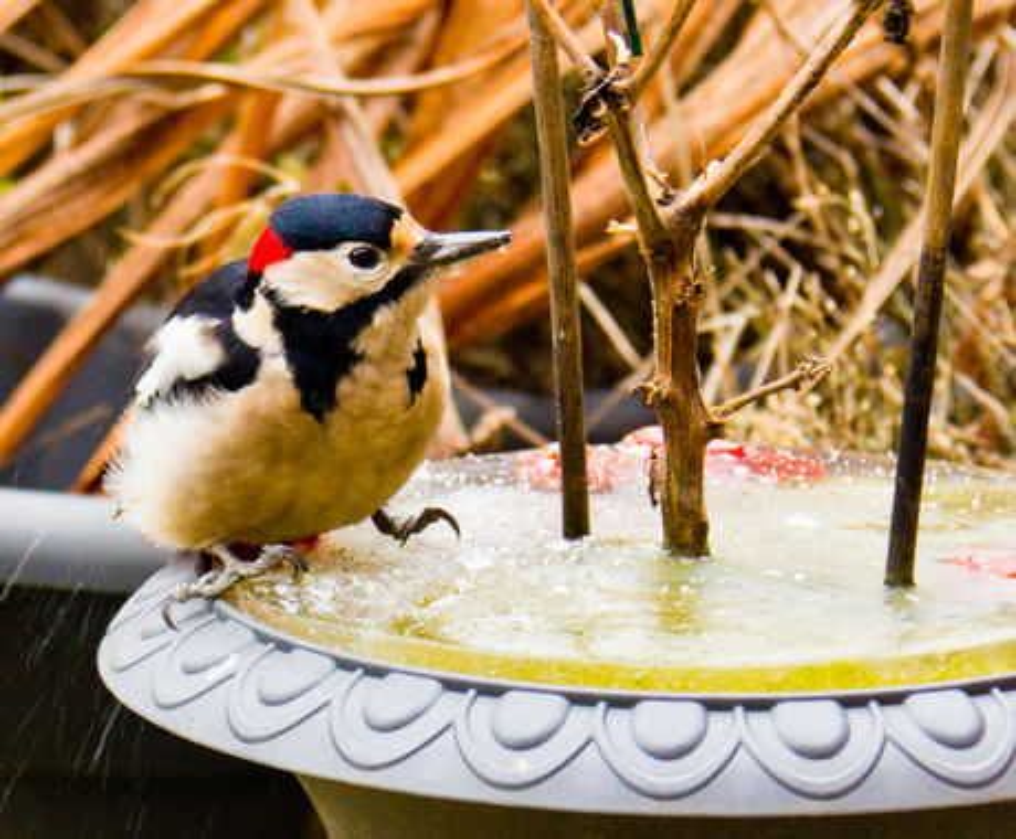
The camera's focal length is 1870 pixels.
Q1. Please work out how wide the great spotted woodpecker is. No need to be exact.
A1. 0.08 metres

